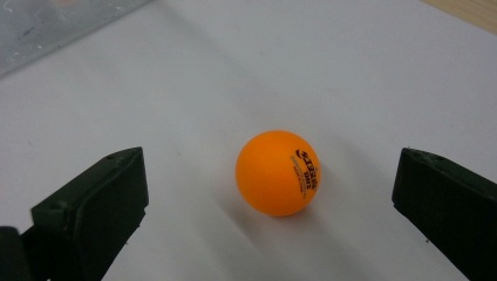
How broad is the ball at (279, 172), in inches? 1.5 in
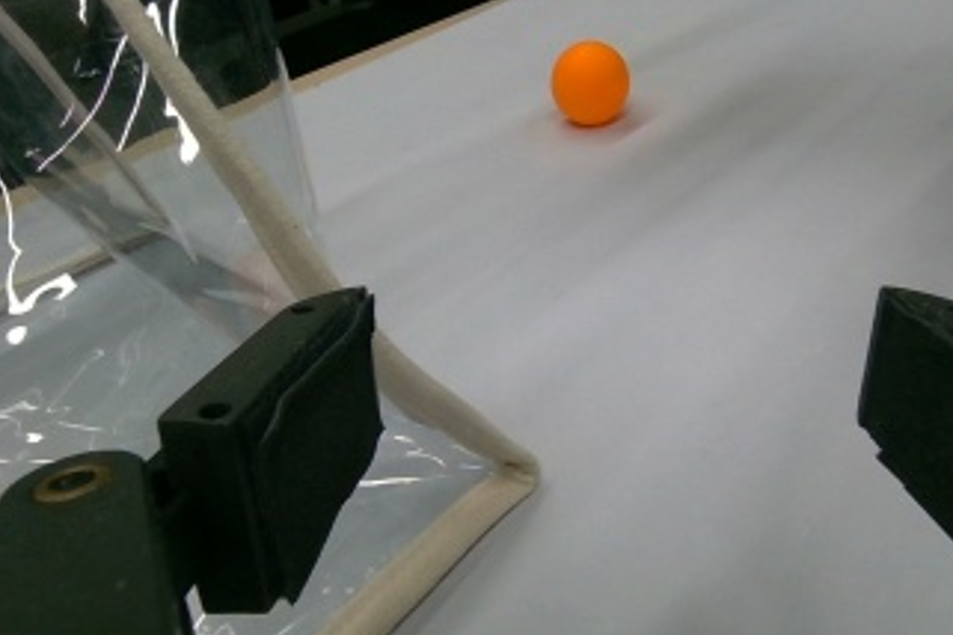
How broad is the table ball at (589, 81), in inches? 1.6 in
